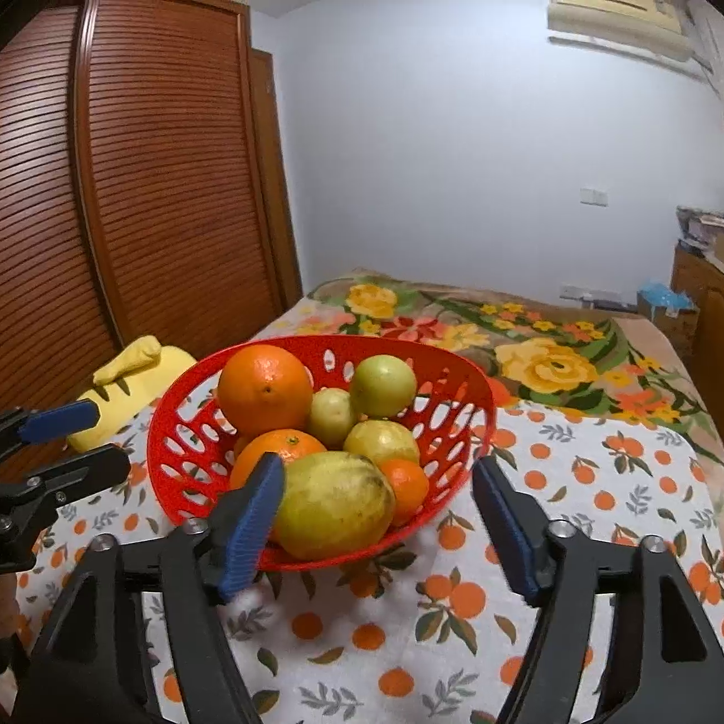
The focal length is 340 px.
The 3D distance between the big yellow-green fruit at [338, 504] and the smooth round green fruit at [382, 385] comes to 13.0 cm.
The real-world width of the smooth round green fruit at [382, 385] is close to 5.4 cm.
